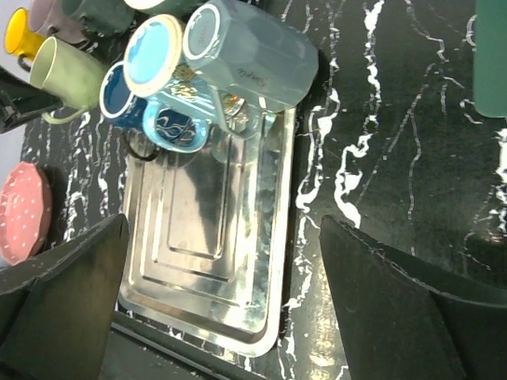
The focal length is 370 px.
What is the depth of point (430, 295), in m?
0.07
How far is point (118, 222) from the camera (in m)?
0.14
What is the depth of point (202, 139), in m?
0.42
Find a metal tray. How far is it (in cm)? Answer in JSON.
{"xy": [206, 211], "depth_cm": 43.2}
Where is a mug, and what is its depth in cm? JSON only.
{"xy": [243, 50], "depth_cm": 29.6}
